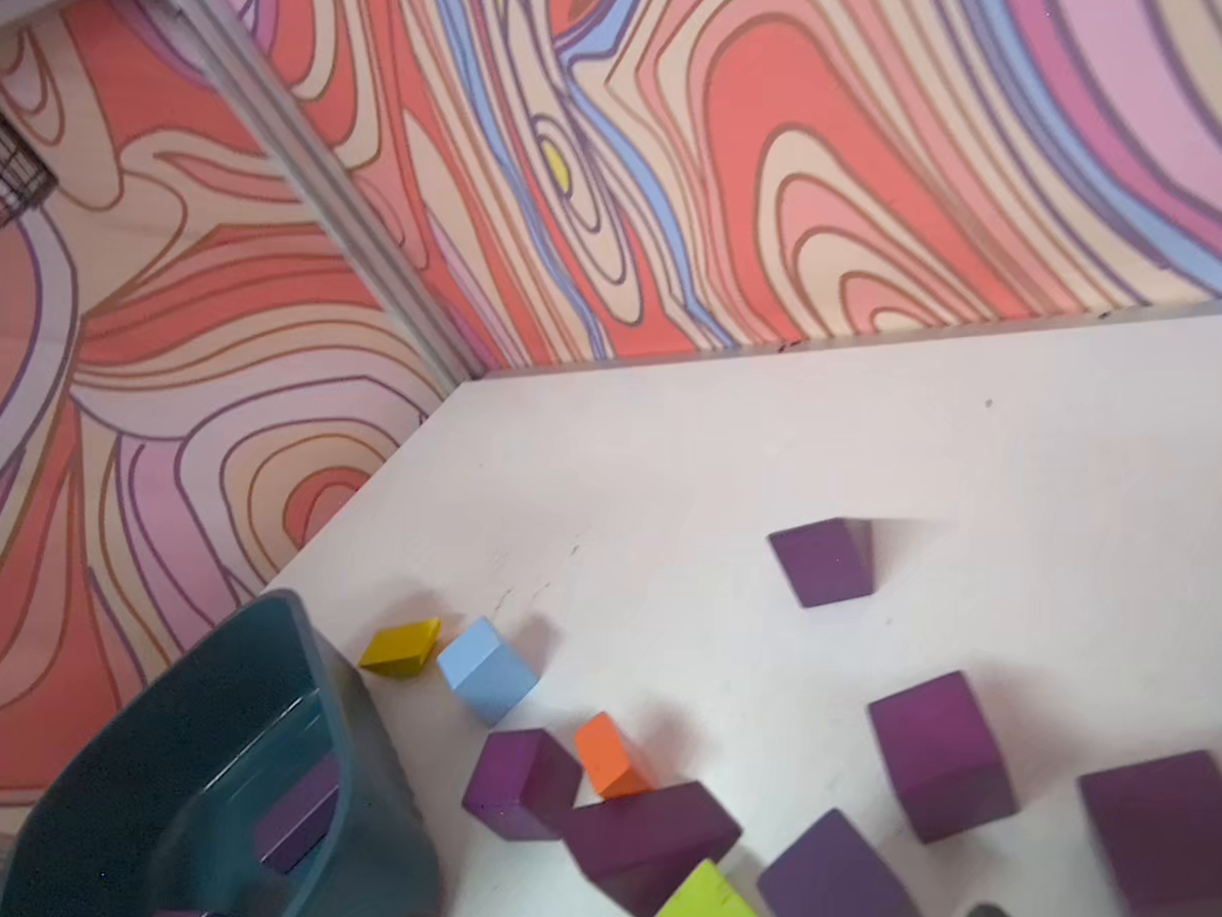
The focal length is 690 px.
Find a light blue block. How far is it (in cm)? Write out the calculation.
Position in the image: (488, 674)
Edge pixels: (455, 639), (515, 704)
Apparent span = √((515 − 455)² + (704 − 639)²) = 88 px
Real span ≈ 4.1 cm
Depth = focal length × real span ÷ apparent span = 690 × 4.1 ÷ 88 = 32.1 cm
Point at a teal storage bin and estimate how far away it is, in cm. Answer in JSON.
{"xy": [134, 840], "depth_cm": 37.2}
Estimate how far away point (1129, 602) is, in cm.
22.4
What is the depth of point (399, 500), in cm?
57.1
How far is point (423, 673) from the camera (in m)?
0.39
